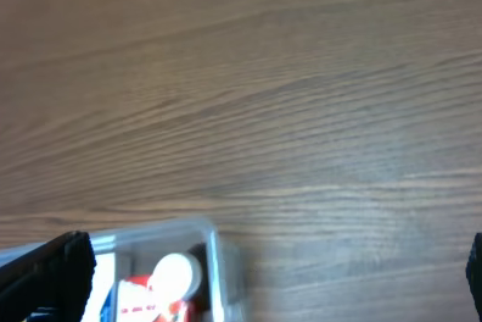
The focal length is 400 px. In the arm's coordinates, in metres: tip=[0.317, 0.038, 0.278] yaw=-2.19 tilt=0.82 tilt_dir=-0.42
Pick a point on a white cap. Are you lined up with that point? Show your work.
White cap: pixel (177, 275)
Spot straight below the gripper: (342, 261)
Offset right in the image ≈ -0.109 m
Offset up in the image ≈ -0.010 m
Image right, in the arm's axes = (cos(yaw), sin(yaw)) = (cos(-2.19), sin(-2.19)) = (-0.580, -0.814)
Image up, in the arm's axes = (-sin(yaw), cos(yaw)) = (0.814, -0.580)
Move = offset right * image right + offset up * image up = -0.109 * (-0.580, -0.814) + (-0.010) * (0.814, -0.580) = (0.055, 0.095) m
Target = tip + move = (0.317, 0.038) + (0.055, 0.095) = (0.372, 0.133) m
Distance to move = sqrt(0.055^2 + 0.095^2) = 0.110 m
Lined up (within 0.02 m)? 0.110 >= 0.02, so no
